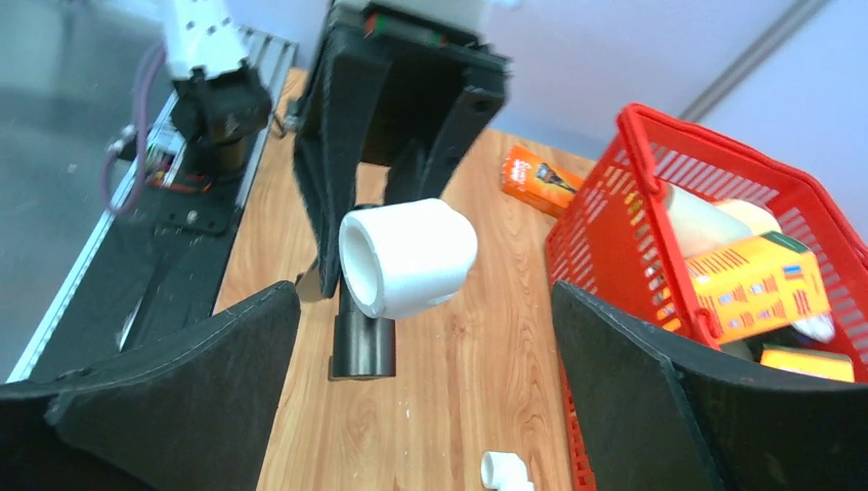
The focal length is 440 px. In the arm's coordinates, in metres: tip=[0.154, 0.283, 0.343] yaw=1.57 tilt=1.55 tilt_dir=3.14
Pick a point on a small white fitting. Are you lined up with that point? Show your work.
Small white fitting: pixel (505, 470)
Going straight down, the gripper lands at: (412, 296)
Error right in the picture ≈ 0.208 m
Error up in the picture ≈ 0.015 m, after correcting for the viewing angle (in raw pixels, the point is below the landing spot)
Picture right, in the arm's axes = (cos(yaw), sin(yaw)) = (cos(1.57), sin(1.57)) = (0.001, 1.000)
Picture up, in the arm's axes = (-sin(yaw), cos(yaw)) = (-1.000, 0.001)
Move = error right × picture right + error up × picture up = 0.208 × (0.001, 1.000) + 0.015 × (-1.000, 0.001) = (-0.015, 0.208) m
Goal = tip + move = (0.154, 0.283) + (-0.015, 0.208) = (0.139, 0.491) m
Length of the move = √((-0.015)² + 0.208²) = 0.209 m
Lined up (within 0.02 m)? 0.209 ≥ 0.02, so no
